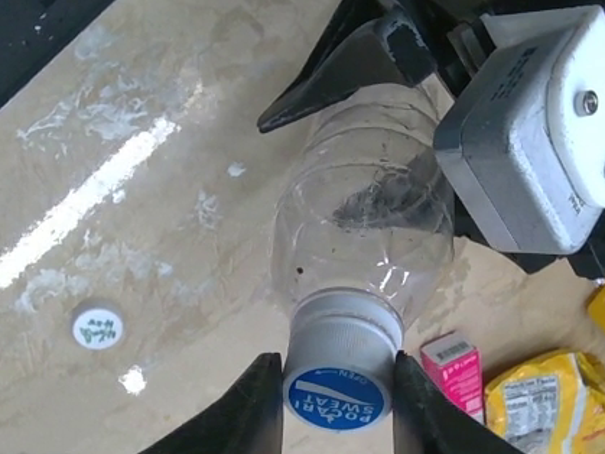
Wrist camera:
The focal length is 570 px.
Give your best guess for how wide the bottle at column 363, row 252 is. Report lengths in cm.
approximately 5.7cm
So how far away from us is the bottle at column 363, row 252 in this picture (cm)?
approximately 16.4cm
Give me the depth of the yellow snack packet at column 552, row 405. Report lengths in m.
approximately 0.514m
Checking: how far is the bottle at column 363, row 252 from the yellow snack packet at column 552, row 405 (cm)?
approximately 41.1cm
